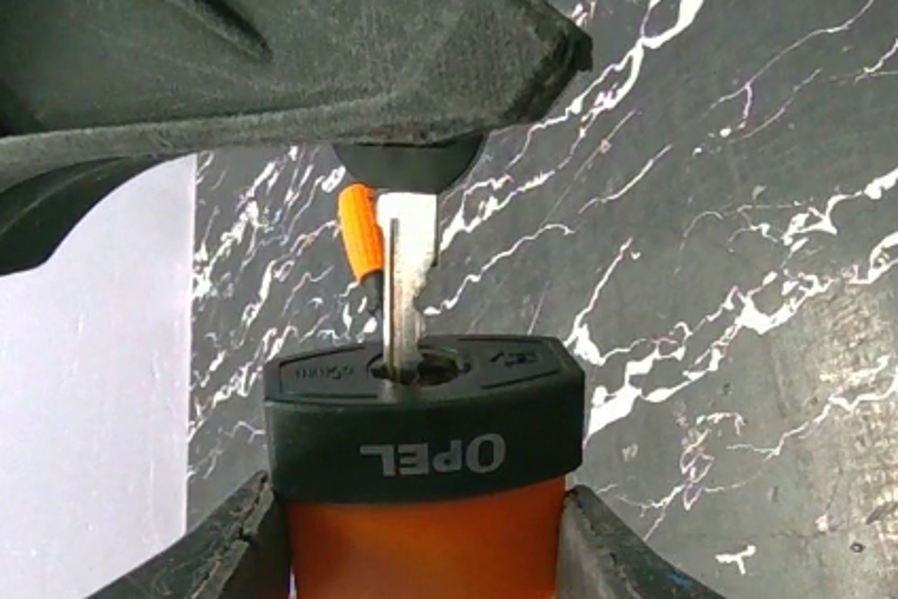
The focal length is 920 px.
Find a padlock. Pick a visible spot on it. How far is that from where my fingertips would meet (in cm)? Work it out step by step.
Where the fingertips would meet: pixel (424, 497), depth ≈ 14.9 cm
Padlock: pixel (420, 468), depth ≈ 12.4 cm
Forward = object depth - fingertip depth = 12.4 - 14.9 = -2.5 cm
Right of the fingertips ≈ 0.0 cm
Down from the fingertips ≈ -0.7 cm
Total distance = sqrt(forward^2 + right^2 + down^2) = sqrt((-2.5)^2 + 0.0^2 + (-0.7)^2) = 2.6 cm
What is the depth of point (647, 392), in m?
0.35
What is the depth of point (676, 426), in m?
0.34
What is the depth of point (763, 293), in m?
0.31
